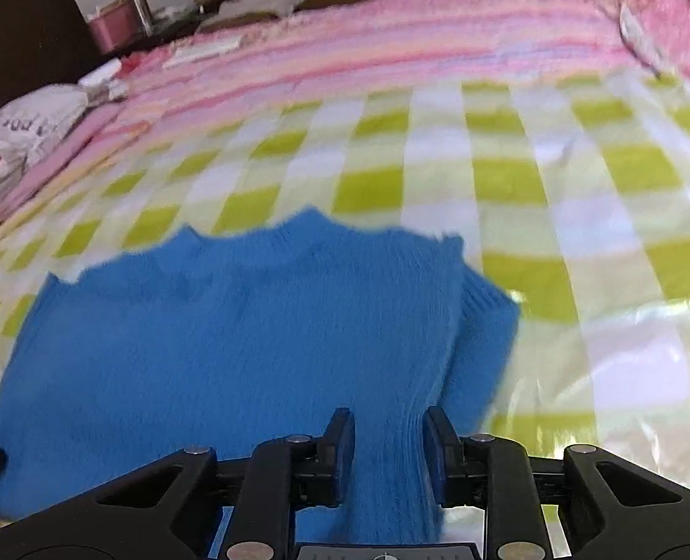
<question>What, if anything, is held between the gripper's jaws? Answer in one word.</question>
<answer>Nothing</answer>
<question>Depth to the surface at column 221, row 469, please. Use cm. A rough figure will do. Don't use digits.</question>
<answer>nine centimetres</answer>
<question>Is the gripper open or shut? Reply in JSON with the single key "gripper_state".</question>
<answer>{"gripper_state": "open"}</answer>
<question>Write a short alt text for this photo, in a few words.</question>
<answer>Gripper above blue knitwear on checked sheet</answer>
